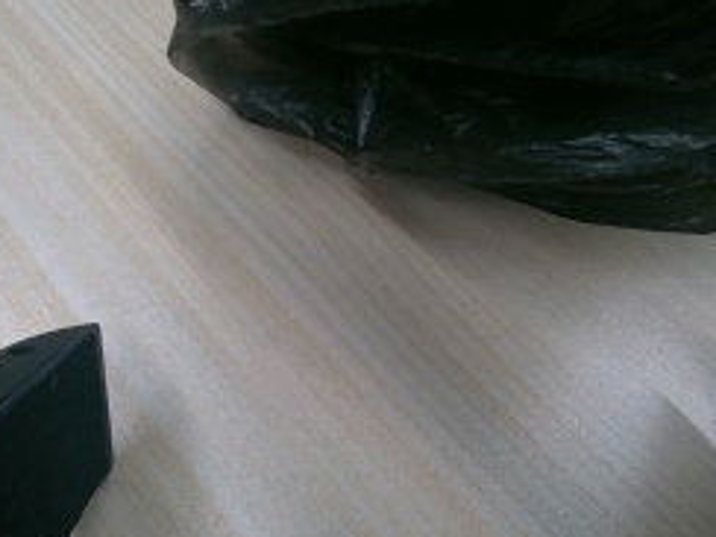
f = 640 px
Prompt: Need the closer of the spot at <605, 391> and the spot at <42, 68> to the camera.
Response: the spot at <605, 391>

Prompt: Find the depth of the spot at <473, 432>.
Response: approx. 9.9 cm

Prompt: Depth estimate for the spot at <130, 33>, please.
Response: approx. 14.2 cm

Prompt: Tell me the distance from the camera to the spot at <101, 277>.
Response: approx. 11.1 cm

